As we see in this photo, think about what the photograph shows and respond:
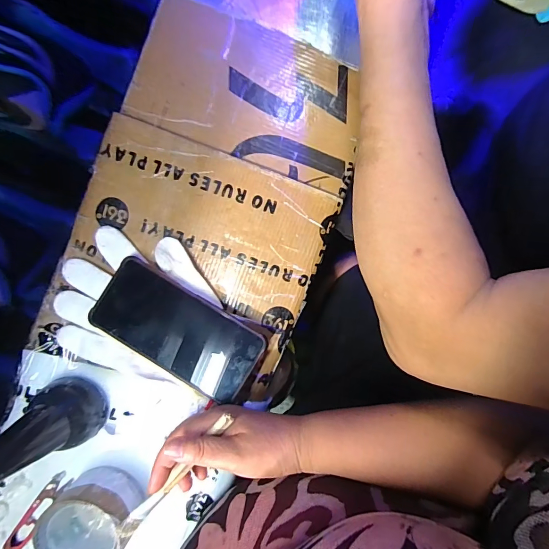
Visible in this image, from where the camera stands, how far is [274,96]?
0.374 meters

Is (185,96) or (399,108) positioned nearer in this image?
(399,108)

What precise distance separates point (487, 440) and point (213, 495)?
27.8 centimetres

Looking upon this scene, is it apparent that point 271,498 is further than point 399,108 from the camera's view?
Yes

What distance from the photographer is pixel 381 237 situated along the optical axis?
9.40 inches

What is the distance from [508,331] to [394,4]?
0.202 meters

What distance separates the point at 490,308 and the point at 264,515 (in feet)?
0.823

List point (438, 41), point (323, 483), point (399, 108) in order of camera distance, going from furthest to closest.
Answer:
point (438, 41) → point (323, 483) → point (399, 108)

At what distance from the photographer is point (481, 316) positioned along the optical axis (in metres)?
0.211

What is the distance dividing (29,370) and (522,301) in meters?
0.449

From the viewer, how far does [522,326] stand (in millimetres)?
195

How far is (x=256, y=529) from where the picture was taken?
30.0 cm

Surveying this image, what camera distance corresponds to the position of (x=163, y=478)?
0.307 metres

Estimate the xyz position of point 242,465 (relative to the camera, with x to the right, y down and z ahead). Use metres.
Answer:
(-0.025, 0.151, 0.284)

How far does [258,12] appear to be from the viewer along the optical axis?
37.3 centimetres

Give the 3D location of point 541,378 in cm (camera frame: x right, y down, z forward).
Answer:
(14.9, 5.8, 19.5)

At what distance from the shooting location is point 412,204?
230mm

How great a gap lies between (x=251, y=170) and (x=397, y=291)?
20.6cm

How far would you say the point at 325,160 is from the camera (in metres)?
0.372

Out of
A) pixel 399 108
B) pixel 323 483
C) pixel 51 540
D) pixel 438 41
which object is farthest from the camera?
pixel 438 41

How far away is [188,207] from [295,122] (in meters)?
0.137

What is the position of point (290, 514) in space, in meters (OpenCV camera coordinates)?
(0.013, 0.201, 0.298)

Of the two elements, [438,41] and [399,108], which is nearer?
[399,108]
